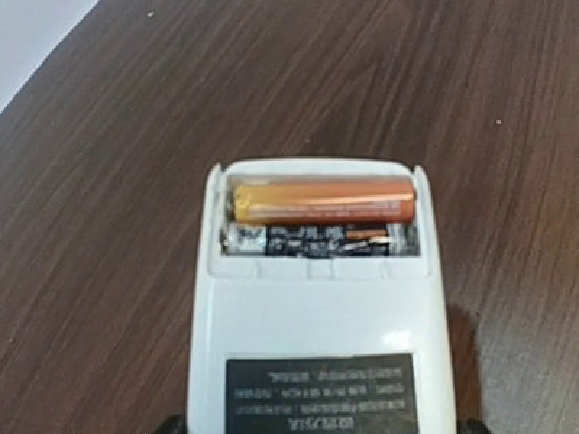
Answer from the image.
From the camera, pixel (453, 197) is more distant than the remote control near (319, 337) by 9.4cm.
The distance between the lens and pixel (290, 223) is 11.4cm.
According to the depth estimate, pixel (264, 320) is 9.8cm from the camera.
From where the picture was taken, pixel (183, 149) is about 28.2cm away.
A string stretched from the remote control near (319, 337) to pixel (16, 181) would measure 35.6cm.
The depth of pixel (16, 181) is 36.1cm.
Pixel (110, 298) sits 24.0cm from the camera.
